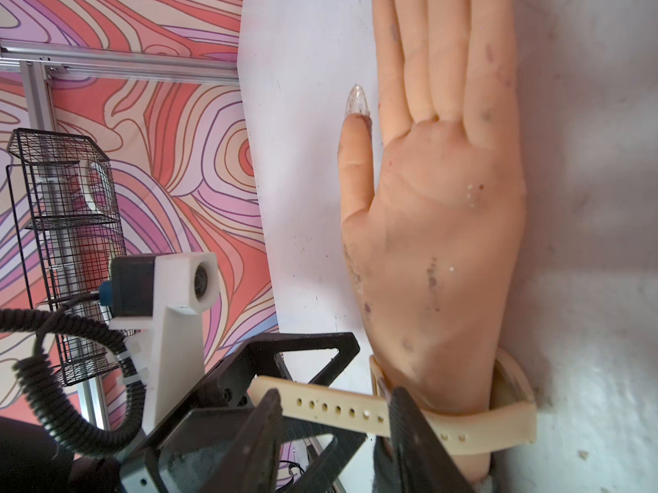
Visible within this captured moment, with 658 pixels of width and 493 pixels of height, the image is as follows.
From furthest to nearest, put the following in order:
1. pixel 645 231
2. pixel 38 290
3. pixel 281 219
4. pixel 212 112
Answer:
pixel 212 112 > pixel 38 290 > pixel 281 219 > pixel 645 231

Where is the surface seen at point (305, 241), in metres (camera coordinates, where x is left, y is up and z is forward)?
(0.029, 0.006, 0.357)

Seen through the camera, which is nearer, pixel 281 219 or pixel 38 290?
pixel 281 219

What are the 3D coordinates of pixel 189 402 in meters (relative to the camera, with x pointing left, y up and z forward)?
(0.081, -0.085, 0.164)

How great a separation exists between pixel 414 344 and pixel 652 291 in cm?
6.9

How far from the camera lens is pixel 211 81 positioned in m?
0.658

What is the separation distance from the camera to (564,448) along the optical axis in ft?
0.324

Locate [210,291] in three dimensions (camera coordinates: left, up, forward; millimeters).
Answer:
(73, -26, 175)

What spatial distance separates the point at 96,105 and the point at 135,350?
655 mm

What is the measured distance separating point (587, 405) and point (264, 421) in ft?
0.349

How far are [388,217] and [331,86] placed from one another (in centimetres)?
16.0

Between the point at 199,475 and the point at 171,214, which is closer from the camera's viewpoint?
the point at 199,475

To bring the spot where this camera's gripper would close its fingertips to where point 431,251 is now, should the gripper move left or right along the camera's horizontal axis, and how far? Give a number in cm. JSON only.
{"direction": "right", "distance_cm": 3.3}

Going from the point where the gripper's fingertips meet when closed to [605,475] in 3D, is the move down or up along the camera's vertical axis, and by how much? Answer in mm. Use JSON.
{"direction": "down", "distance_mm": 20}

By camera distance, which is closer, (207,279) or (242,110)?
(207,279)

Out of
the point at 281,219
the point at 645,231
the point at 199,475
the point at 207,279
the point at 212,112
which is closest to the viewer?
the point at 645,231

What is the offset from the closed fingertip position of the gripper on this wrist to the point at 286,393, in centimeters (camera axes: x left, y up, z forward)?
(2.2, -0.7, 2.2)

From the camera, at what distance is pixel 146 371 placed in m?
0.161

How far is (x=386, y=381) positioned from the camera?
117 millimetres

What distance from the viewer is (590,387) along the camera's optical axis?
8.8 centimetres

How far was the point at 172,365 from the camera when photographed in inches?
6.22

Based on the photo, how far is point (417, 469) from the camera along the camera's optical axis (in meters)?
0.066

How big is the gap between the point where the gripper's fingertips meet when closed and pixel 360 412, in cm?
1.6

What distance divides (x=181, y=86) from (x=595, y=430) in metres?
0.800

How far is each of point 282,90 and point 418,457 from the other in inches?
14.74

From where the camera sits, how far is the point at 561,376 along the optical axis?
0.315ft

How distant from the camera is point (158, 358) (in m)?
0.147
